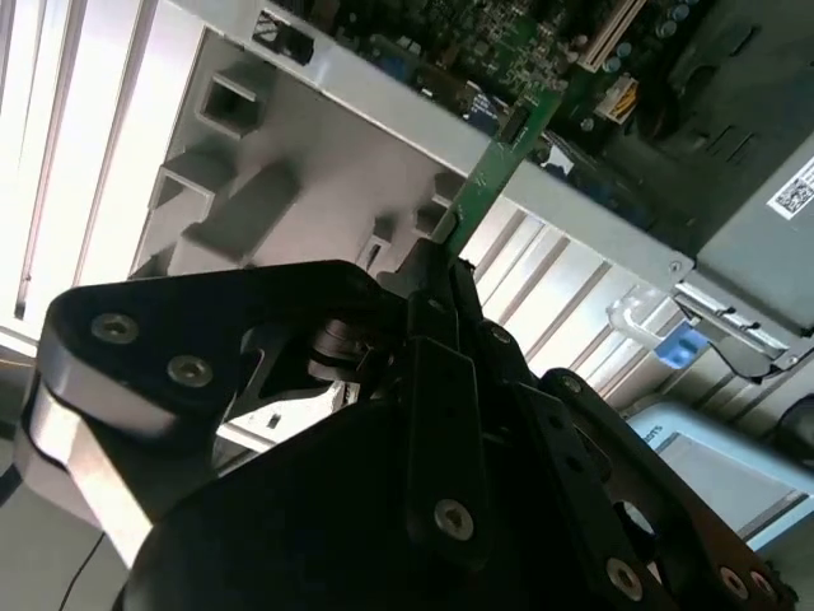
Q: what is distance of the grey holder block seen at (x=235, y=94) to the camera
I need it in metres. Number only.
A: 0.313
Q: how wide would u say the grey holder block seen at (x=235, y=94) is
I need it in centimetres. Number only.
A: 4.0
